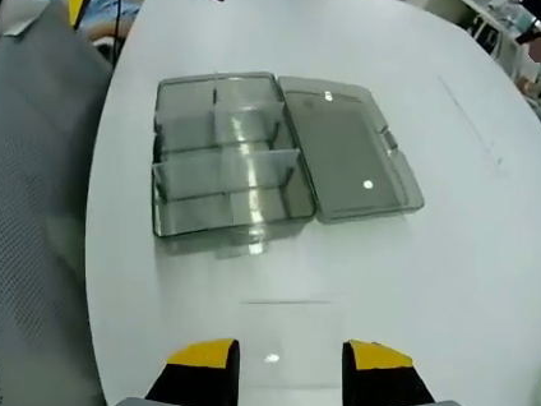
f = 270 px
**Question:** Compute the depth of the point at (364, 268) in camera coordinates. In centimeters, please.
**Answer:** 22.5 centimeters

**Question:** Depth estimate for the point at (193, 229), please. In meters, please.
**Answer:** 0.217 meters

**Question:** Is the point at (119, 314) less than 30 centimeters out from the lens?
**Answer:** Yes

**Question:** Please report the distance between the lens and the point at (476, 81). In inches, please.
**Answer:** 19.5 inches

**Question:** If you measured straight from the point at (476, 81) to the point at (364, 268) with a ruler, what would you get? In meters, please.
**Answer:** 0.645 meters

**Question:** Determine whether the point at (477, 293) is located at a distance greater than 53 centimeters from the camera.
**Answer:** No

